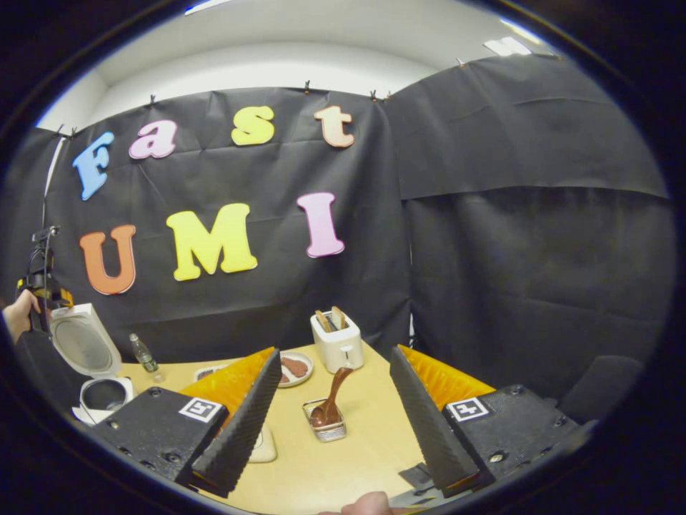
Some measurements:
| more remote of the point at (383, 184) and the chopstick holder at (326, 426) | the point at (383, 184) |
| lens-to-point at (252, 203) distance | 34.4 inches |
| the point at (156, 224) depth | 26.6 inches |
